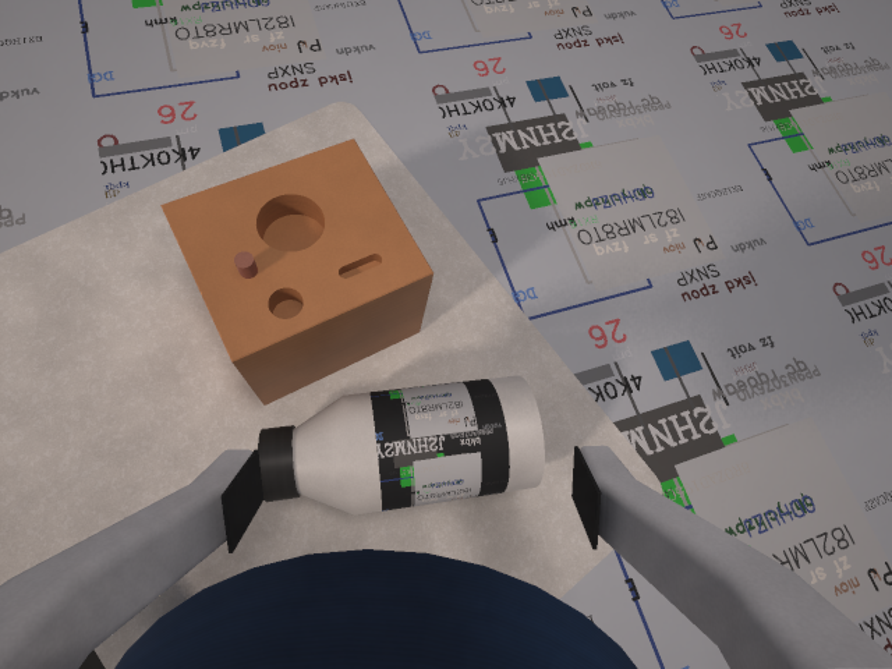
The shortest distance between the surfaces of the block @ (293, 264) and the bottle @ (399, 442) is 0.7 in.
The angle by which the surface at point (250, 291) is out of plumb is 90 degrees.
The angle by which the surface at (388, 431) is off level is 7 degrees.
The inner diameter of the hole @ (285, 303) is 0.5 in.
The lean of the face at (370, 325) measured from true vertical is 0 degrees.
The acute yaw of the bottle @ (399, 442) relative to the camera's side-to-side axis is 9 degrees.
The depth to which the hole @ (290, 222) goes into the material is 0.6 in.
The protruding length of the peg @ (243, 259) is 0.3 in.
